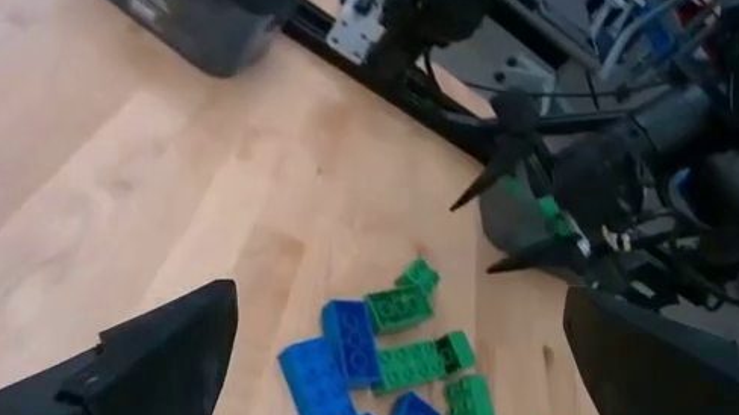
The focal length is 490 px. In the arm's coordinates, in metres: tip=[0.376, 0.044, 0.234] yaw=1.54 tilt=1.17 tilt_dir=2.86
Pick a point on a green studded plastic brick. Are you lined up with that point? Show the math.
Green studded plastic brick: at (467, 393)
Spot straight below the gripper: below the picture
Error right in the picture ≈ 0.210 m
Error up in the picture ≈ 0.109 m
Picture right, in the arm's axes = (cos(yaw), sin(yaw)) = (cos(1.54), sin(1.54)) = (0.031, 1.000)
Picture up, in the arm's axes = (-sin(yaw), cos(yaw)) = (-1.000, 0.031)
Move = error right · picture right + error up · picture up = 0.210 · (0.031, 1.000) + 0.109 · (-1.000, 0.031) = (-0.102, 0.213) m
Goal = tip + move = (0.376, 0.044) + (-0.102, 0.213) = (0.274, 0.257) m
Length of the move = √((-0.102)² + 0.213²) = 0.236 m
Lined up (within 0.02 m)? 0.236 ≥ 0.02, so no
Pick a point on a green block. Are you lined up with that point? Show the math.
Green block: at (399, 306)
Spot straight below the gripper: below the picture
Error right in the picture ≈ 0.148 m
Error up in the picture ≈ 0.171 m
Picture right, in the arm's axes = (cos(yaw), sin(yaw)) = (cos(1.54), sin(1.54)) = (0.031, 1.000)
Picture up, in the arm's axes = (-sin(yaw), cos(yaw)) = (-1.000, 0.031)
Move = error right · picture right + error up · picture up = 0.148 · (0.031, 1.000) + 0.171 · (-1.000, 0.031) = (-0.166, 0.153) m
Goal = tip + move = (0.376, 0.044) + (-0.166, 0.153) = (0.210, 0.197) m
Length of the move = √((-0.166)² + 0.153²) = 0.226 m
Lined up (within 0.02 m)? 0.226 ≥ 0.02, so no
